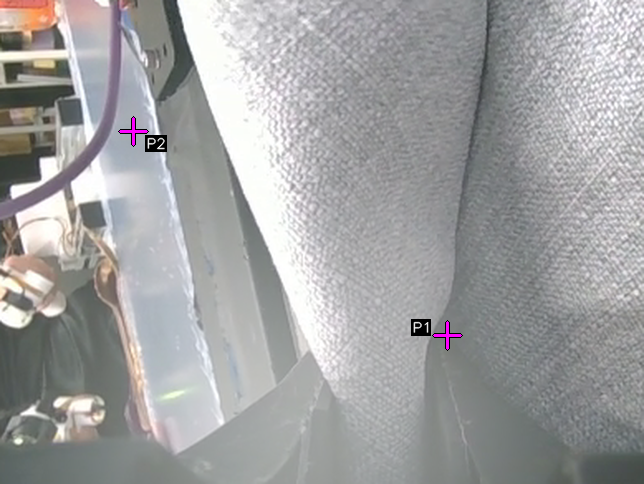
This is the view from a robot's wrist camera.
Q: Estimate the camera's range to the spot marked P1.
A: 14.4 cm
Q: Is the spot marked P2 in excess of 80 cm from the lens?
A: no
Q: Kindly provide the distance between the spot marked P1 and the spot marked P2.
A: 38.6 cm
